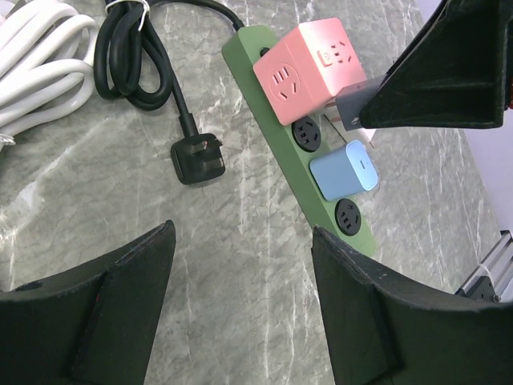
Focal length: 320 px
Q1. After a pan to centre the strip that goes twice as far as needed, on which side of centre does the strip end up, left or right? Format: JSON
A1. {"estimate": "left"}

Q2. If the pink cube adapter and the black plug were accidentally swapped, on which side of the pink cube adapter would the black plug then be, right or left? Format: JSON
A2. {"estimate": "right"}

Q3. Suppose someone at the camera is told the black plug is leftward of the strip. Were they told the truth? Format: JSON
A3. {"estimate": "yes"}

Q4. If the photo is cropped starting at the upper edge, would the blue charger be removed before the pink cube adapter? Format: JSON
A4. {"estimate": "no"}

